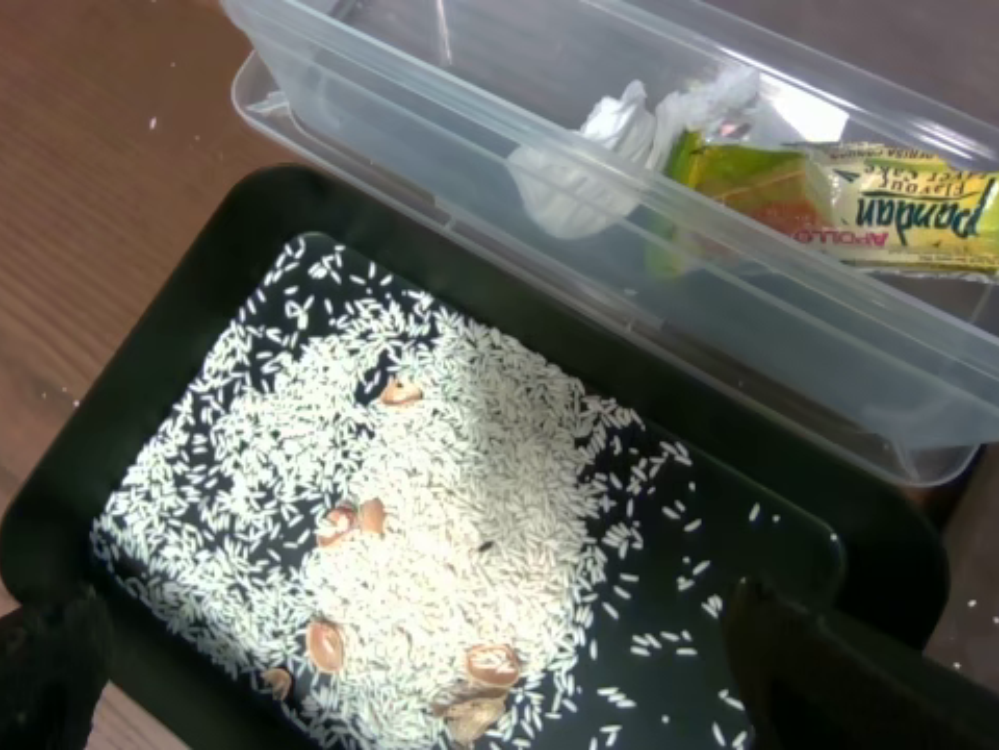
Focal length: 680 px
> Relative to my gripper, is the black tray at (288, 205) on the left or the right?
Measured against the claw, the black tray at (288, 205) lies left.
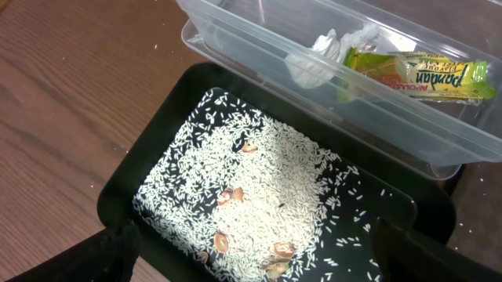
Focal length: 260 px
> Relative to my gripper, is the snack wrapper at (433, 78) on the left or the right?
Measured against the claw, the snack wrapper at (433, 78) lies right.
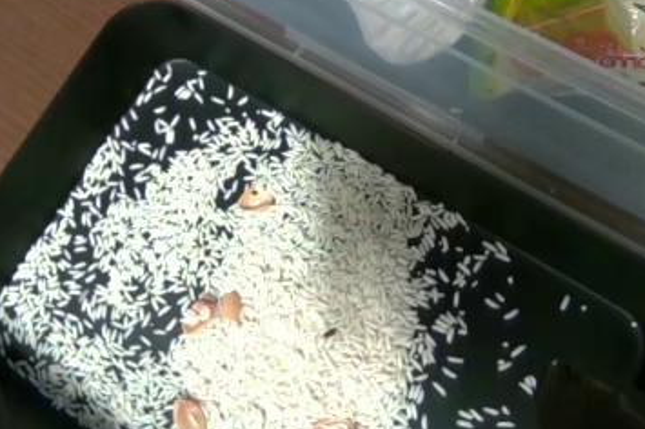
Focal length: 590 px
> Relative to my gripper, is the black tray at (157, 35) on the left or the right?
Measured against the claw, the black tray at (157, 35) lies left.
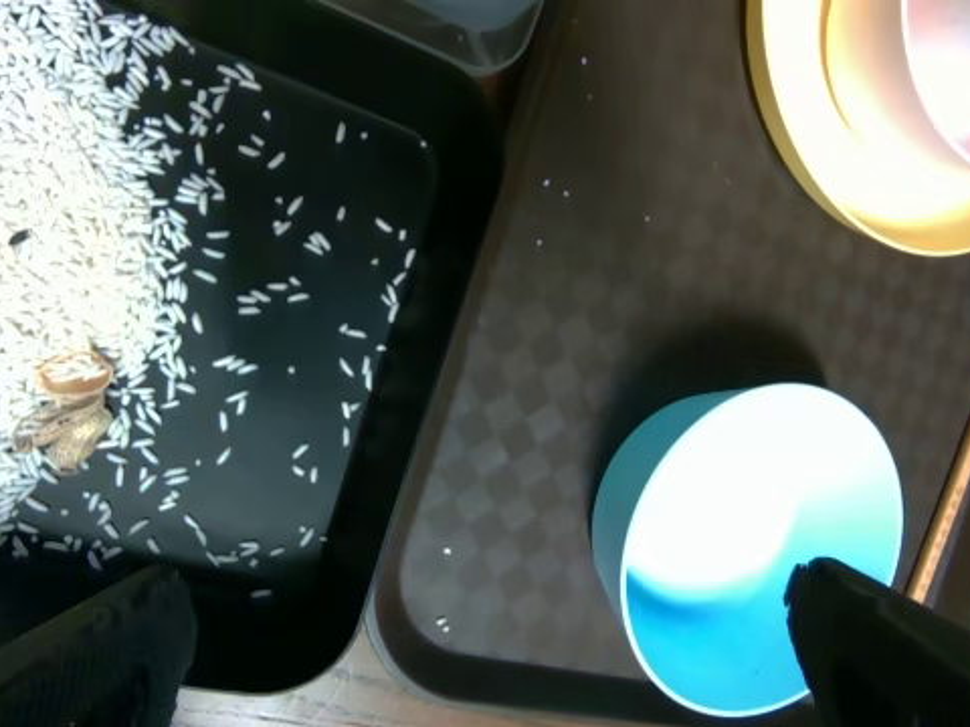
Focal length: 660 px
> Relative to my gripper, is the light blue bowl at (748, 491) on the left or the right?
Measured against the claw, the light blue bowl at (748, 491) lies right.
